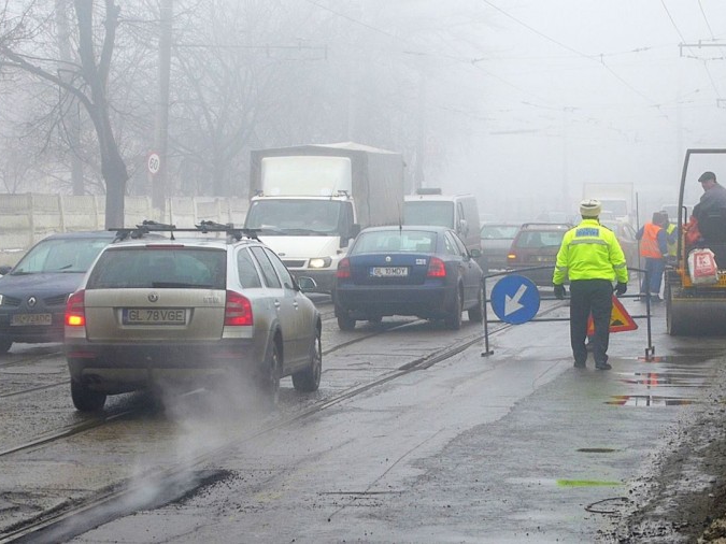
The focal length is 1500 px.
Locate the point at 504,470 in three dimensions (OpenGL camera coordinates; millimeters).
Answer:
(848, -1185, -8965)

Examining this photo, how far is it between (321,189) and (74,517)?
23054 millimetres

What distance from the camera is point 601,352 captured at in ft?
49.9

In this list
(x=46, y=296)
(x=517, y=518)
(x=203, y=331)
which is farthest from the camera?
(x=46, y=296)

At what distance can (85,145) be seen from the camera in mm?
45447

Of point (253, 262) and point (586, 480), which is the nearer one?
point (586, 480)

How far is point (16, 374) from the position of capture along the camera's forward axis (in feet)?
51.2

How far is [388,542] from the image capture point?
6.89 m

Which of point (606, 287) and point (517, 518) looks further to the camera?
point (606, 287)

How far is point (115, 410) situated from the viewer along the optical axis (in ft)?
40.8

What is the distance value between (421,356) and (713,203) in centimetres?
436

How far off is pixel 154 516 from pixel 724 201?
1260 centimetres

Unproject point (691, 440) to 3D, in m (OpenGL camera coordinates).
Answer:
(2.22, -1.14, -10.15)

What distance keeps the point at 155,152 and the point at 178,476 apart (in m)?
26.5

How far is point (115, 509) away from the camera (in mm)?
7868

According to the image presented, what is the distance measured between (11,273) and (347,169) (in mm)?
12632

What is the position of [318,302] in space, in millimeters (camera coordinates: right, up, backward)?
(-858, -597, -29282)

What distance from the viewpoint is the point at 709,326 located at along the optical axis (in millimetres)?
19059

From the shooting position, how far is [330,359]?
17086mm

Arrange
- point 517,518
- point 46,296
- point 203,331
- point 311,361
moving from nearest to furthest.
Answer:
point 517,518
point 203,331
point 311,361
point 46,296

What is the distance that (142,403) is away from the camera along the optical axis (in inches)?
508

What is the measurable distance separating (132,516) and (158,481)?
1.14m

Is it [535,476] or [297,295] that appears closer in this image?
[535,476]
